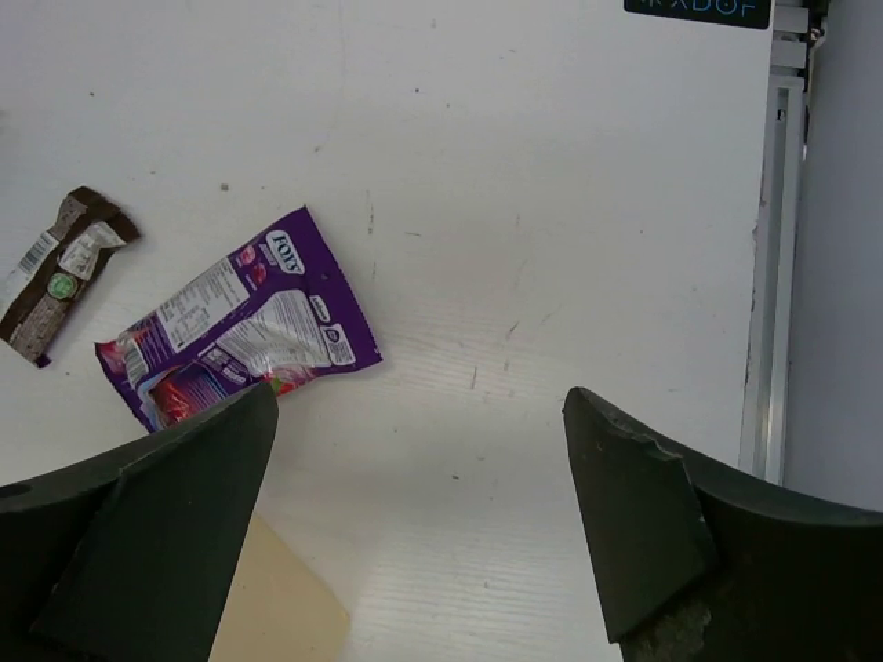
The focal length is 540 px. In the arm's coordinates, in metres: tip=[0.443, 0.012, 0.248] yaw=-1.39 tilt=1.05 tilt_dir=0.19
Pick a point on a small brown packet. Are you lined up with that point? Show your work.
Small brown packet: pixel (69, 255)
Going straight down, the gripper lands at: (439, 417)
Error right in the picture: about -0.254 m
Error up in the picture: about 0.107 m
Picture right, in the arm's axes = (cos(yaw), sin(yaw)) = (cos(-1.39), sin(-1.39)) = (0.180, -0.984)
Picture up, in the arm's axes = (-sin(yaw), cos(yaw)) = (0.984, 0.180)
Move = error right * picture right + error up * picture up = -0.254 * (0.180, -0.984) + 0.107 * (0.984, 0.180) = (0.060, 0.269) m
Goal = tip + move = (0.443, 0.012) + (0.060, 0.269) = (0.503, 0.281) m
Distance to move = sqrt(0.060^2 + 0.269^2) = 0.276 m
Lined up (within 0.02 m)? 0.276 >= 0.02, so no
